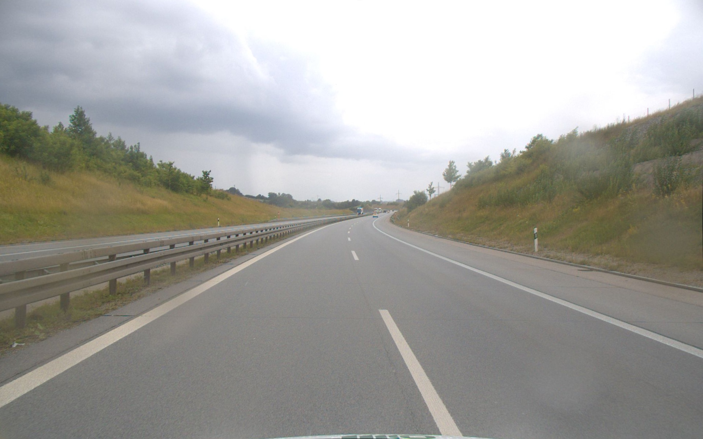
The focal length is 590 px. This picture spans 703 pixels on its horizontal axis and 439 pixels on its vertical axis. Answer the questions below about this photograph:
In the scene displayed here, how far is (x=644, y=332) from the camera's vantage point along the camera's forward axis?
8.17 metres

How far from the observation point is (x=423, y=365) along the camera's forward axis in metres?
6.16

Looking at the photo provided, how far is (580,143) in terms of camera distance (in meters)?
60.2

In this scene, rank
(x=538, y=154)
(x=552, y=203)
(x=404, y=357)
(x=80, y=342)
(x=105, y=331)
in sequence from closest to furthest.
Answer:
(x=404, y=357)
(x=80, y=342)
(x=105, y=331)
(x=552, y=203)
(x=538, y=154)

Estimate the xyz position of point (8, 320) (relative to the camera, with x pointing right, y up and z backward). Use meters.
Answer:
(-5.19, -1.49, -8.81)

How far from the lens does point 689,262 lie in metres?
16.8

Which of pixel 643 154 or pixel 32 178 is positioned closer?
pixel 643 154

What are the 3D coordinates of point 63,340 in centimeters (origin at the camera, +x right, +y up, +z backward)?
(-351, -142, -706)

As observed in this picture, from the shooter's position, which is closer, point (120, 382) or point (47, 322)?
point (120, 382)

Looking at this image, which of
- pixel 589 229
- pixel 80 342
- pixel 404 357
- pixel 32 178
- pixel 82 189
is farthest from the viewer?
pixel 82 189

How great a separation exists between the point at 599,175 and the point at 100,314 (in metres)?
29.0

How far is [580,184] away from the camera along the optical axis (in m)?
36.3

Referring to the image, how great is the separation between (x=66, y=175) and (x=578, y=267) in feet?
173

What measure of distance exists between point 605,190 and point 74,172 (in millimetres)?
54274

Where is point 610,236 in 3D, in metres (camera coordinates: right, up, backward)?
(10.19, -0.77, -23.83)

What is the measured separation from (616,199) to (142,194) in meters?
65.6

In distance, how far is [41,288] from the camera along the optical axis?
8.03 metres

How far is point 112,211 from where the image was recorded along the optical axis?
55864mm

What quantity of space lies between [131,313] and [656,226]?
19.0m

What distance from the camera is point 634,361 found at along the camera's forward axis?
255 inches

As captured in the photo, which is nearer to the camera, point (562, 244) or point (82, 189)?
point (562, 244)

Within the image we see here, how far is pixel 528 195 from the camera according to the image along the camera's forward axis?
43.7 meters

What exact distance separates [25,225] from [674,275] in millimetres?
37253
